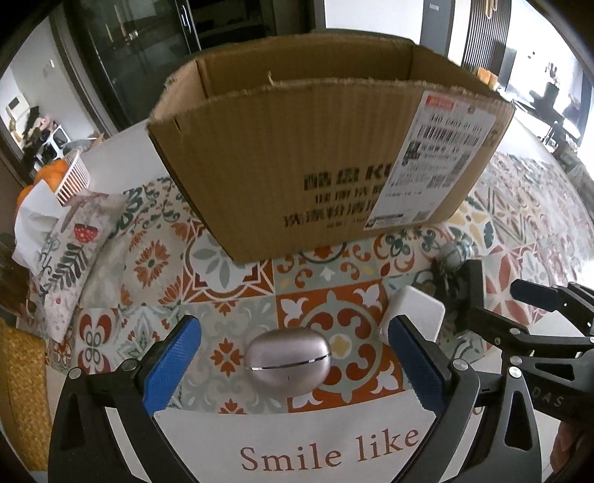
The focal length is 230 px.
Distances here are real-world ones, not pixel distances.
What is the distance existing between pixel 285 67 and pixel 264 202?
0.155 metres

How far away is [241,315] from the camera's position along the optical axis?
0.620 feet

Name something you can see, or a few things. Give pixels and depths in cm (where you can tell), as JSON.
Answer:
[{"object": "oval earbud case", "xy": [288, 366], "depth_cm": 14.2}, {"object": "cardboard box", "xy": [297, 155], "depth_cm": 10.9}, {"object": "patterned tablecloth", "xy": [223, 259]}]

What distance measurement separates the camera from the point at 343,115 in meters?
0.090

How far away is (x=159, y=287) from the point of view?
0.206 metres

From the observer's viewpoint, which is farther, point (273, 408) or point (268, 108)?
point (273, 408)

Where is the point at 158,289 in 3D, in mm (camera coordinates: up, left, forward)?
(-38, 141, 205)

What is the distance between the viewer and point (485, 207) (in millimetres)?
220

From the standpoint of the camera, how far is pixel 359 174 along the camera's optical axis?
0.128 m

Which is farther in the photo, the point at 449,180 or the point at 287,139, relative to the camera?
the point at 449,180

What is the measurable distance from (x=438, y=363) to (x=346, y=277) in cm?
13.3

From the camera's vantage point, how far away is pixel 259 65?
6.44 inches

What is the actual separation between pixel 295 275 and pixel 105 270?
0.251 m

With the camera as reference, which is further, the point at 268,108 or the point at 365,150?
the point at 365,150

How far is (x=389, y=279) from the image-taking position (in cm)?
19.1

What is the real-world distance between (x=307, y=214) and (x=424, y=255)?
0.130 metres

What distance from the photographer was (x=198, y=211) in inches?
5.21

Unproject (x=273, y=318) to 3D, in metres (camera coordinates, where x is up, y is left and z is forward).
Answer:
(-0.055, 0.017, 0.185)
